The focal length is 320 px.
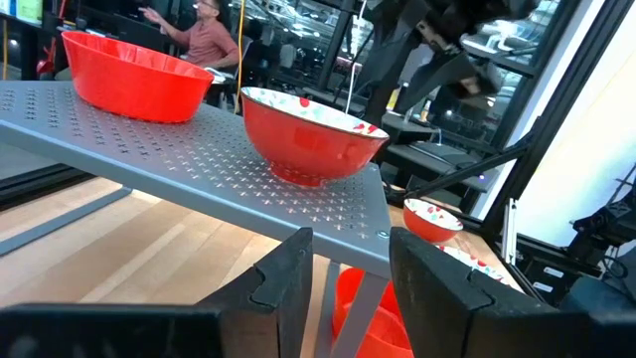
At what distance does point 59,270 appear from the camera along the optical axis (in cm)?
29.2

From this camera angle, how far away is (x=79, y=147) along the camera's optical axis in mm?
194

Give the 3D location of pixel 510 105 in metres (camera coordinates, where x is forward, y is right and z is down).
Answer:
(3.102, 1.843, -0.731)

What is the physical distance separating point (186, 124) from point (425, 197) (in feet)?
2.353

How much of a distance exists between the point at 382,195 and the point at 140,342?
276 mm

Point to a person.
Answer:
[204,35]

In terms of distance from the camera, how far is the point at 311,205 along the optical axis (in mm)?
226

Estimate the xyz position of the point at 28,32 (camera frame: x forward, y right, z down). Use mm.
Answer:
(2161, -1985, -1008)

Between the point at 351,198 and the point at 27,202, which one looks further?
the point at 27,202

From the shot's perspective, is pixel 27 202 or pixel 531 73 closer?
pixel 27 202

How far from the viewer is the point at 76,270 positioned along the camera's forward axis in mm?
298

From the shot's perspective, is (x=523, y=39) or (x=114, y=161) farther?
(x=523, y=39)

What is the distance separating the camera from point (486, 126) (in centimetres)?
314.6

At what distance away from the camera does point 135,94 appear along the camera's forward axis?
0.902ft

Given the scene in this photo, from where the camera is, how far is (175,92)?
0.295m

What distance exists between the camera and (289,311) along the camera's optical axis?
0.065 meters

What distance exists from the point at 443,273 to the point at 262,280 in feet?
0.128

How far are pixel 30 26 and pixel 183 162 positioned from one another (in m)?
2.832
